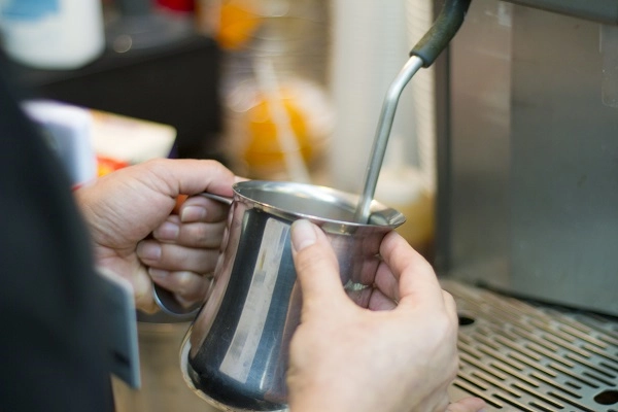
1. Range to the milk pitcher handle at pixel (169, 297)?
77.2 cm
